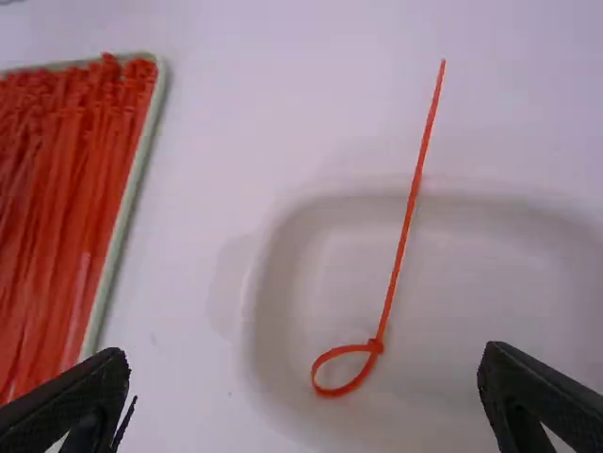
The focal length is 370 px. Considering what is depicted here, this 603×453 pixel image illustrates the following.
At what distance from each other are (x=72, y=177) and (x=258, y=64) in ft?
0.643

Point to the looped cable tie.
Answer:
(400, 245)

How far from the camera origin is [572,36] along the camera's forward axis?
0.236 m

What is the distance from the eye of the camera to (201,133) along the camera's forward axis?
0.315 metres

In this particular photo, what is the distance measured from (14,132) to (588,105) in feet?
1.614

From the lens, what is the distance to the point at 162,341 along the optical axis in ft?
0.893

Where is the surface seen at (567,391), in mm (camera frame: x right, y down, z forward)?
(48, 29, 66)

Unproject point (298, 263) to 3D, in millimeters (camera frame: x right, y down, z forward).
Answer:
(-3, 22, 249)

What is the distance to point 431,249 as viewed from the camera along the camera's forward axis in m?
0.225

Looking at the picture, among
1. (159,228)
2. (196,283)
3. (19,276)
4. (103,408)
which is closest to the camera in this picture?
(103,408)

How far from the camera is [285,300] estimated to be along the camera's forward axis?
245mm

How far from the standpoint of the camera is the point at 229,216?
0.928 feet

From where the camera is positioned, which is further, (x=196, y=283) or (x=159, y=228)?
(x=159, y=228)

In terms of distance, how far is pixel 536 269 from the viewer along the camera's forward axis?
0.202 m

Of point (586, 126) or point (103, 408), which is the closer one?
point (103, 408)

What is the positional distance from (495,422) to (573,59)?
24.5cm

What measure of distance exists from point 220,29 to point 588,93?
0.296 m

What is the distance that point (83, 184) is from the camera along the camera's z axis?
12.82 inches
